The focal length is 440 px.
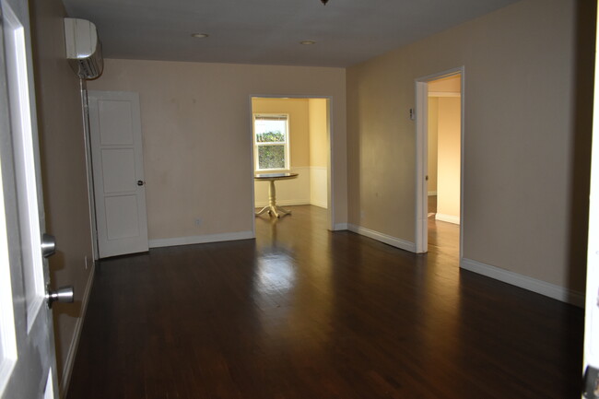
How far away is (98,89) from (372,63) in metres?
3.75

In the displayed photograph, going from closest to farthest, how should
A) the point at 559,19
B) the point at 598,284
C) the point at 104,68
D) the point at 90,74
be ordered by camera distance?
the point at 598,284, the point at 559,19, the point at 90,74, the point at 104,68

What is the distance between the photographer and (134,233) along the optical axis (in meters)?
5.92

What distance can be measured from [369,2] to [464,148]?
1.83m

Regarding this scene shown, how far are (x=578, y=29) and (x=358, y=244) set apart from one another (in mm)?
3627

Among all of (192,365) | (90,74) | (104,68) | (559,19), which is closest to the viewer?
(192,365)

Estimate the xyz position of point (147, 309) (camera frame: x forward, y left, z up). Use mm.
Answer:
(3836, 1310, -948)

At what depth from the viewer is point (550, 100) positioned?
3.75 meters

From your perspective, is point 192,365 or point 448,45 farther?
point 448,45

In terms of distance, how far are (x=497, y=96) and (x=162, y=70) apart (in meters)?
4.32

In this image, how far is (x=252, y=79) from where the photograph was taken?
261 inches

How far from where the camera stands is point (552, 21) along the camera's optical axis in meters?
3.68

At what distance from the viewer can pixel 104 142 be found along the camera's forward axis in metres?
5.62

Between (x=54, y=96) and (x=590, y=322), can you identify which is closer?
(x=590, y=322)

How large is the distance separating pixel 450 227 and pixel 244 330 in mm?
4940

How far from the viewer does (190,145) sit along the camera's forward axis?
21.0 feet

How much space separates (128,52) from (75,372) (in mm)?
4097

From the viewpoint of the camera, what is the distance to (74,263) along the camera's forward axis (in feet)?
11.0

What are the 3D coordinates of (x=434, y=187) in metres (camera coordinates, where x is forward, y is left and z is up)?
(11.66, -3.55, 0.31)

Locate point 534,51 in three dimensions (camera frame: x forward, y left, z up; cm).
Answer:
(386, -205, 129)

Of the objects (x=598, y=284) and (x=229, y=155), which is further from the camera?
(x=229, y=155)

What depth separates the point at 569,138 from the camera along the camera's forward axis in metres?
3.62

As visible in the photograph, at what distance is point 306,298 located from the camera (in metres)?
3.99
